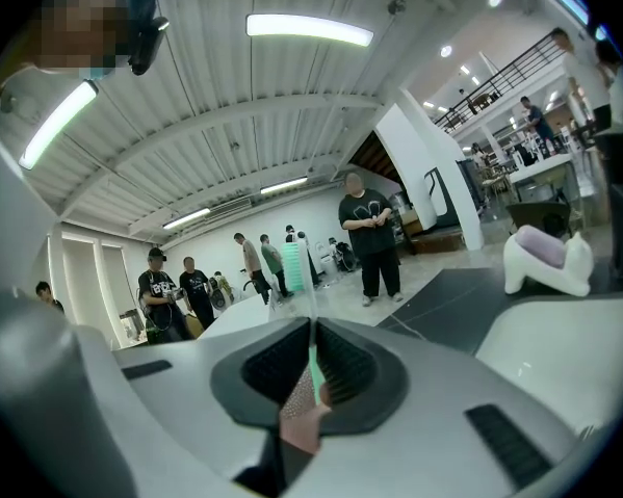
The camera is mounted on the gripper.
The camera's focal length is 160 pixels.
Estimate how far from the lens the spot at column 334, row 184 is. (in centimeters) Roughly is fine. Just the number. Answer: 416
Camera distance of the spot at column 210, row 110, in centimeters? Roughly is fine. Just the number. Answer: 121
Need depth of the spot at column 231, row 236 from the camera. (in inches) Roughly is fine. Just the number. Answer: 145
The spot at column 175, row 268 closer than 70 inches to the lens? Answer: No.
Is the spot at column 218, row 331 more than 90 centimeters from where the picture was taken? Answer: Yes.
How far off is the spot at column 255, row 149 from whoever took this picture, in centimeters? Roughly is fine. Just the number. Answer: 222
